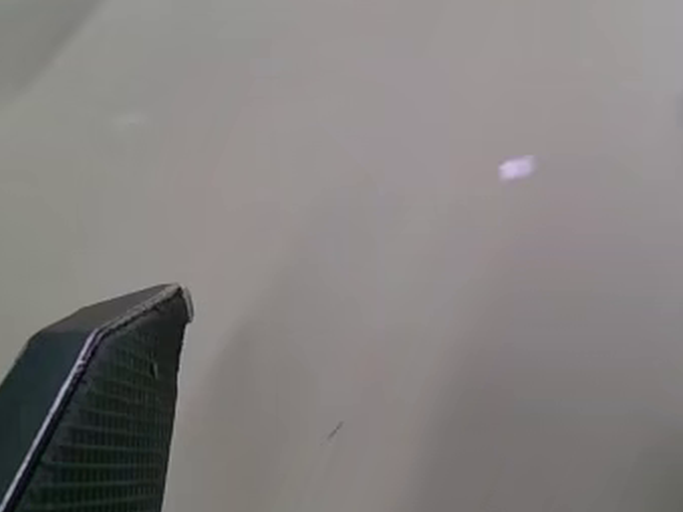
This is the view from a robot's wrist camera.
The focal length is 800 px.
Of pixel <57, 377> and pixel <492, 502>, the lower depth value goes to pixel <57, 377>.
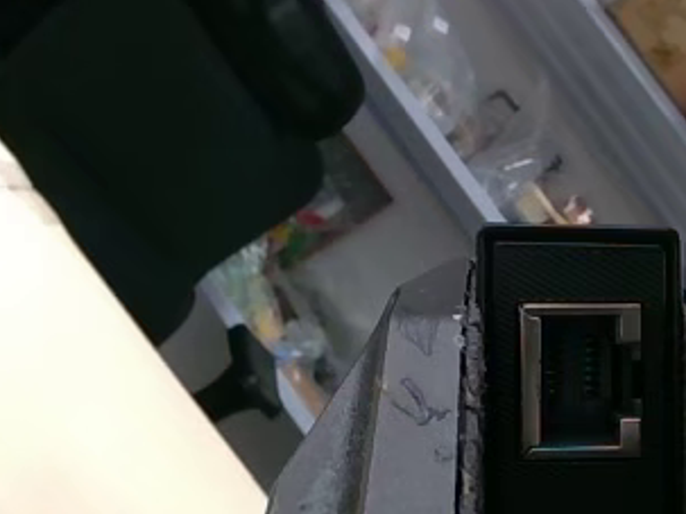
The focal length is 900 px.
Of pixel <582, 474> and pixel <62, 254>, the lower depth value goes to pixel <582, 474>.
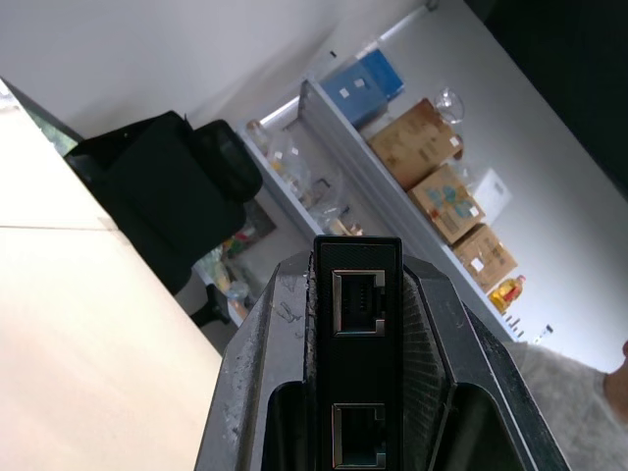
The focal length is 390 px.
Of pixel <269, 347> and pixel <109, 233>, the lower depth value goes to pixel <269, 347>.
